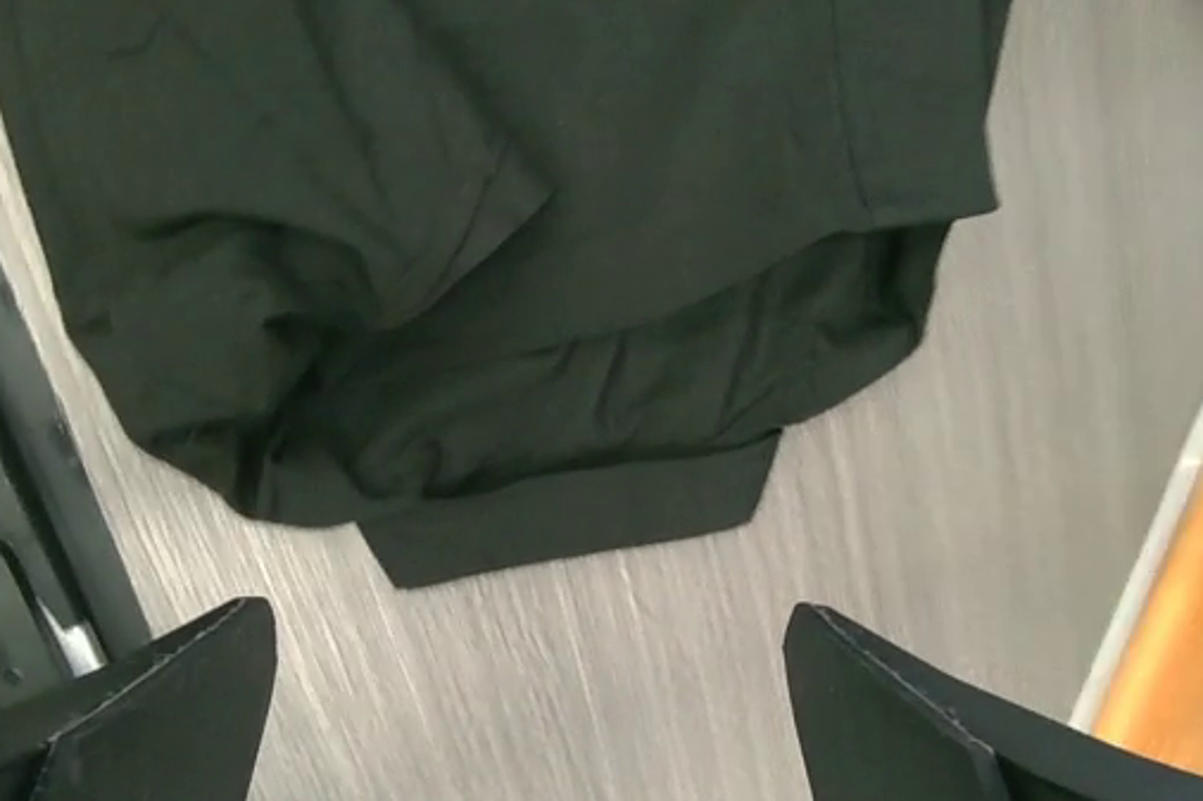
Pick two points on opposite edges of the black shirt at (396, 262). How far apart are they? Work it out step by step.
Actual span ≈ 32.7 cm
Edges: (51, 262), (935, 262)
Span in the image = 935 - 51 = 884 px
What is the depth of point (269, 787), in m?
0.371
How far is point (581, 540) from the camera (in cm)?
36.9
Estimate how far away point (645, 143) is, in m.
0.339
